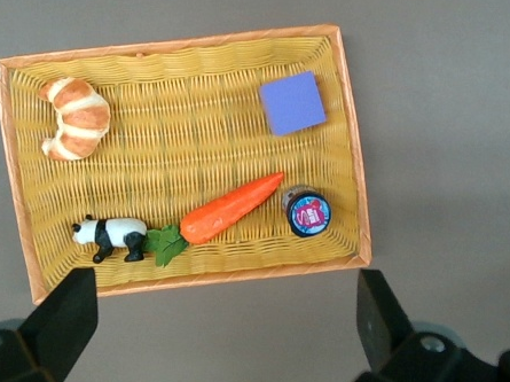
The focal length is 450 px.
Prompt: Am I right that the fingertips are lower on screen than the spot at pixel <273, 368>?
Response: No.

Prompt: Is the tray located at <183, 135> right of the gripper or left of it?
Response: Left, no doubt.

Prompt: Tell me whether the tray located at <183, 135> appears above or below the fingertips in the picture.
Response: The tray located at <183, 135> appears above the fingertips in the picture.

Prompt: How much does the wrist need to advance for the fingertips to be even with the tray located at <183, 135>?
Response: 402mm more.

